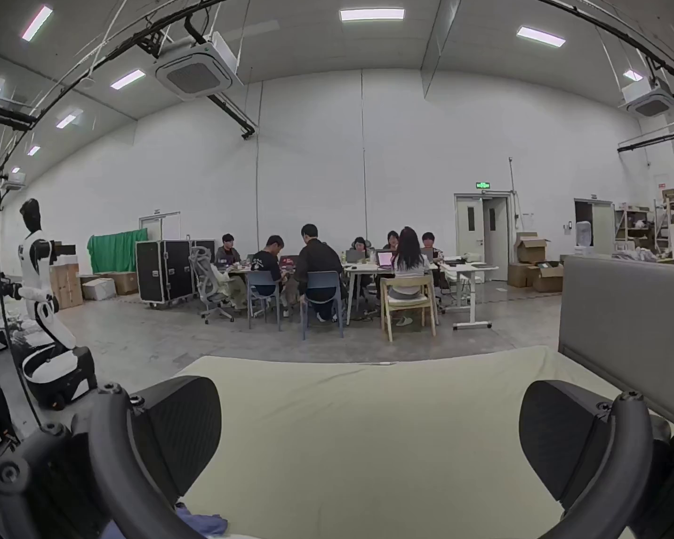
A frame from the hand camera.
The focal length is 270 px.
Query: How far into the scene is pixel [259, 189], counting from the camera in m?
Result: 6.16 m
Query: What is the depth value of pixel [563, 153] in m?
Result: 5.03 m
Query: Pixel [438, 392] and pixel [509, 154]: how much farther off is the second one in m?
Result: 4.32 m
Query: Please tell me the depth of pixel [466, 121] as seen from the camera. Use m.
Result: 5.35 m
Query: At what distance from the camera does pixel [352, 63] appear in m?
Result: 5.27 m
